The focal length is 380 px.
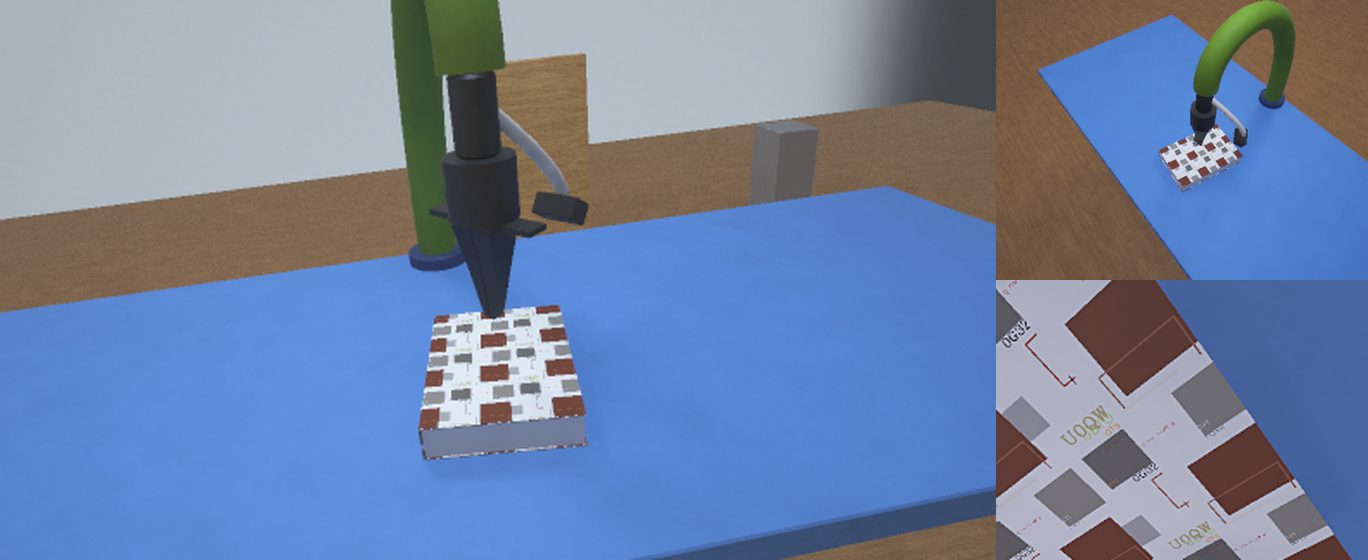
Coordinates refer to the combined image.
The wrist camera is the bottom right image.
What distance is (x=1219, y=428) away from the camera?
13.3cm

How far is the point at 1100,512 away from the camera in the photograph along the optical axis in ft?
0.46

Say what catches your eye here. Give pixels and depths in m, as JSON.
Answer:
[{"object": "book", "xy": [1033, 417], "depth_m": 0.120}]

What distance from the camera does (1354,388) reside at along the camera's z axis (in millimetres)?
173

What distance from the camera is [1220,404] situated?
13.0cm
